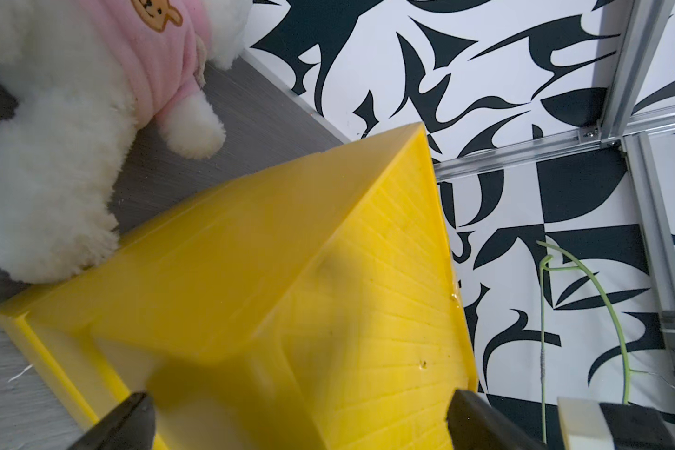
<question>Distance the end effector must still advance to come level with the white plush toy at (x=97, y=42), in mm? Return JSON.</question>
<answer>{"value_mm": 153}</answer>
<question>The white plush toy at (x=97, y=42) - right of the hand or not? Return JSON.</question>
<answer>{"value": false}</answer>
